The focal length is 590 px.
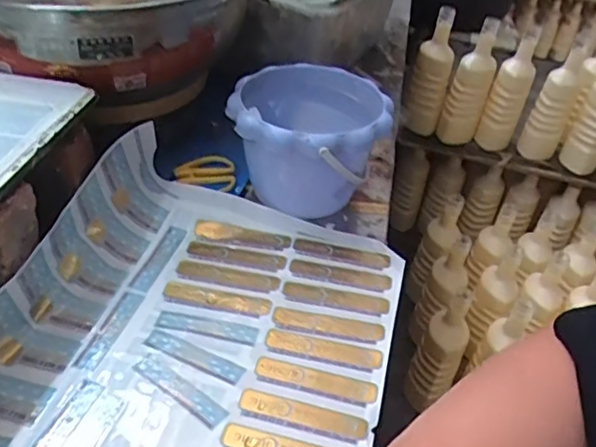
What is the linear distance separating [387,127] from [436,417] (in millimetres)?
312

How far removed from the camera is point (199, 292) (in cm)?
51.0

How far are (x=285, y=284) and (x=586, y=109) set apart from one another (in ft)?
3.197

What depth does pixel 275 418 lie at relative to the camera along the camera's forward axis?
1.387ft

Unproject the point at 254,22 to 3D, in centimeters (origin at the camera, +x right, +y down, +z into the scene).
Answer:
(-5.0, -23.2, 68.5)

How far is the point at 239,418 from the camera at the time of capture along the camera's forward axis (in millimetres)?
418

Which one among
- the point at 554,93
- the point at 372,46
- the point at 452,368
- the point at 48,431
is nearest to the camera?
the point at 48,431

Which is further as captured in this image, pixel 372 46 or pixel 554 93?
pixel 554 93

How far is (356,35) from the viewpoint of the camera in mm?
810

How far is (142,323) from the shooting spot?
1.578 feet

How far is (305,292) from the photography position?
0.518m

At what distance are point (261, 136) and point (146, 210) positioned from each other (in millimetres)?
136

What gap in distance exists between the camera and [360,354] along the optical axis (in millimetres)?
477

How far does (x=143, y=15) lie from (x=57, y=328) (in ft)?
0.907

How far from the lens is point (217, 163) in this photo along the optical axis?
2.059ft

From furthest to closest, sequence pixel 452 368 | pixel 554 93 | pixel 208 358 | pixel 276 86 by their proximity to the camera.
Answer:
pixel 554 93 → pixel 452 368 → pixel 276 86 → pixel 208 358

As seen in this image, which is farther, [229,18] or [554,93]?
[554,93]

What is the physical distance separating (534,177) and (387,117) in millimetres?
905

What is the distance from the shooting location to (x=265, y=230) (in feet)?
1.896

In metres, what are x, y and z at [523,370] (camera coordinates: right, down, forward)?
(0.118, 0.077, 0.308)

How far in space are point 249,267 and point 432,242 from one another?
0.724 m

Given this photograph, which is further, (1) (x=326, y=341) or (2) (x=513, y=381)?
(1) (x=326, y=341)

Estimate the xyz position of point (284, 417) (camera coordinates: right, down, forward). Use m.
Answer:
(-0.010, 0.139, 0.424)
